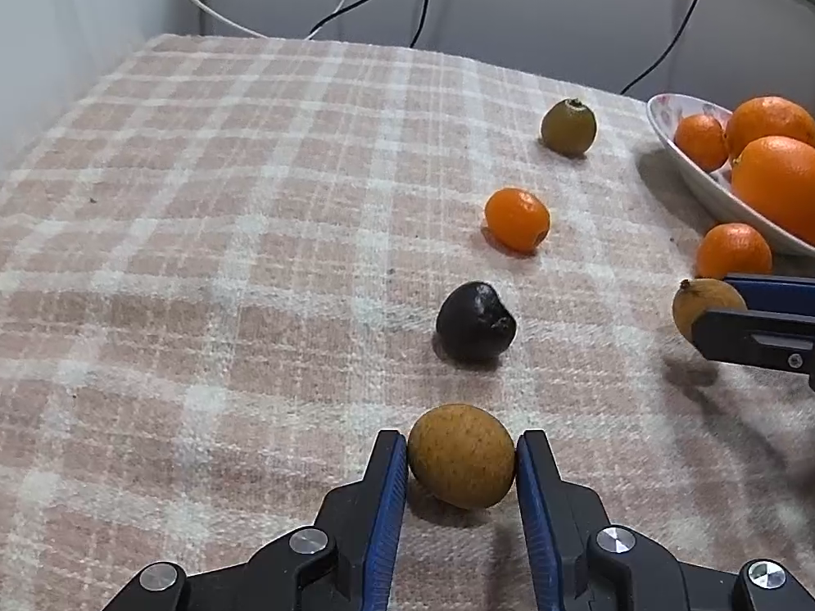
1. With y measured upward from the image's bottom edge, is the y of the dark fruit located at <473, 323> greater than the y of the small orange fruit located at <517, 219>?
No
2. Towing the dark fruit located at <473, 323> and the green-brown fruit located at <568, 127> away from the lens together, is the green-brown fruit located at <568, 127> the trailing one?
No
3. Cropping slivers off the image's upper edge, which object is lost sooner, the round tan fruit located at <460, 456> or the dark fruit located at <473, 323>?
The dark fruit
